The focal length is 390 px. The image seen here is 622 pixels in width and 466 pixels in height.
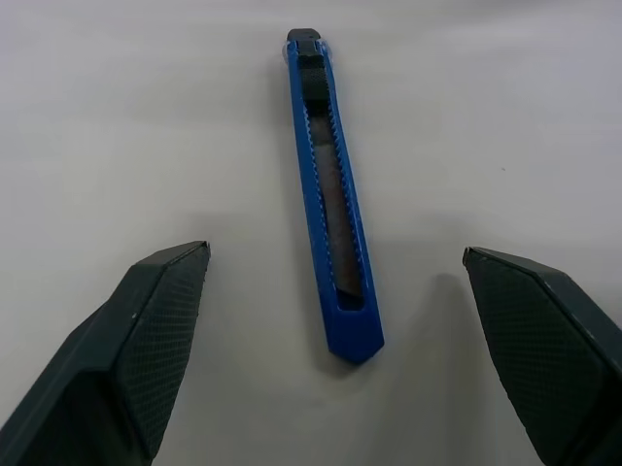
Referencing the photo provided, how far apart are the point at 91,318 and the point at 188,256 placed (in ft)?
0.081

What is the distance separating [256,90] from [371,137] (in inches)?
1.63

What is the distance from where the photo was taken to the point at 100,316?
63 millimetres

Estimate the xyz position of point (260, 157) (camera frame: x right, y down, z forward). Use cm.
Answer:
(-1.5, -2.3, 11.7)

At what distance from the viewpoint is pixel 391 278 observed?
4.03 inches

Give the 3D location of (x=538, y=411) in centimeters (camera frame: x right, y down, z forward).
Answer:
(4.2, 3.3, 7.0)

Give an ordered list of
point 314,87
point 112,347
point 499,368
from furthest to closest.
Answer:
point 314,87, point 499,368, point 112,347

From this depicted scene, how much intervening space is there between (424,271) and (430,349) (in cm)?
2.0

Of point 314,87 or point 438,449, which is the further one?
point 314,87

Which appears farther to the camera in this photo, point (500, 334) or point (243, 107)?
point (243, 107)

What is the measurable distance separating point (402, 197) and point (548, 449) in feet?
0.223

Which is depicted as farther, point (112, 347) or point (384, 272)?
point (384, 272)

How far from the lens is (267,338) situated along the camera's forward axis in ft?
0.313

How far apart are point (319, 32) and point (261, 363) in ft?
0.366

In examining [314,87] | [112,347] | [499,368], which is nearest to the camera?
[112,347]

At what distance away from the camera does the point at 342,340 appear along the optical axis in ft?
0.295

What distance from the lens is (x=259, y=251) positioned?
0.344ft

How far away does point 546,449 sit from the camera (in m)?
0.068

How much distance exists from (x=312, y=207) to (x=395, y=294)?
3.2 cm

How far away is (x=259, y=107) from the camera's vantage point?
12.5 cm

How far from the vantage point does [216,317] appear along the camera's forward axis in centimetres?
9.7

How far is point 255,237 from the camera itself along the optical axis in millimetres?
107

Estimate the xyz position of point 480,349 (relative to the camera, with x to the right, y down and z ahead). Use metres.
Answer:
(0.043, 0.029, 0.096)
